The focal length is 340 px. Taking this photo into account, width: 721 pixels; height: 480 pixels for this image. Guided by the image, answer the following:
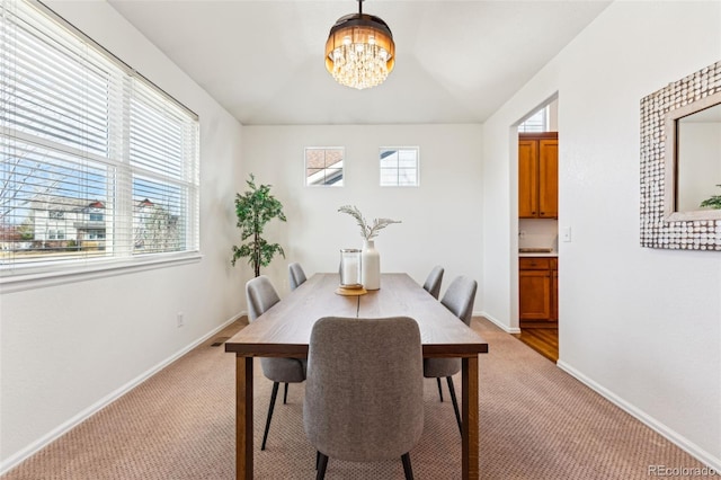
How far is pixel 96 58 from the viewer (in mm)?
2211

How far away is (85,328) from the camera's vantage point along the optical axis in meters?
2.06

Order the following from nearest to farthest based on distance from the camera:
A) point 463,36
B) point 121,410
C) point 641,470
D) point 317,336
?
point 317,336
point 641,470
point 121,410
point 463,36

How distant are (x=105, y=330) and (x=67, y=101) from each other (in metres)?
1.43

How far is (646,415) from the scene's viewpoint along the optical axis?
1.99 meters

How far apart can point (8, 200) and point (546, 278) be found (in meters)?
4.73

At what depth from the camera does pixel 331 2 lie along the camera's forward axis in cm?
266

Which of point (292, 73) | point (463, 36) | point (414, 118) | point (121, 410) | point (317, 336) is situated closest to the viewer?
point (317, 336)

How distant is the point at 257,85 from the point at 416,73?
1744 millimetres

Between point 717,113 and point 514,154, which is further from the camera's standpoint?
point 514,154

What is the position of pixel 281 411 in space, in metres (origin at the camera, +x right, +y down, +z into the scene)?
(-0.51, 1.10, 2.14)

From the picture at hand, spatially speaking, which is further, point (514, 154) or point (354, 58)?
point (514, 154)

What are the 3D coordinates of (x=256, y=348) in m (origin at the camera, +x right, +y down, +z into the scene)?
(-0.39, 0.41, 1.25)

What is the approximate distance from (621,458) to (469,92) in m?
3.50

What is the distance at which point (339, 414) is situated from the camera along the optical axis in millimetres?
1139

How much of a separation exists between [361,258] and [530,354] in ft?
6.65

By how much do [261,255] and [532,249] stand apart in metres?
3.61

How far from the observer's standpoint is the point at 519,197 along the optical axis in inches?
169

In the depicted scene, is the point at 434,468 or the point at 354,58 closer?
the point at 434,468

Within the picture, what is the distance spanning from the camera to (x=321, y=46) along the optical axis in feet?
10.6

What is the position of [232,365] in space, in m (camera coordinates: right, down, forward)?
(-1.10, 1.08, 2.89)

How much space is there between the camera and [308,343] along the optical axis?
125 centimetres

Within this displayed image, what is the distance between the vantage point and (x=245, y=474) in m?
1.39
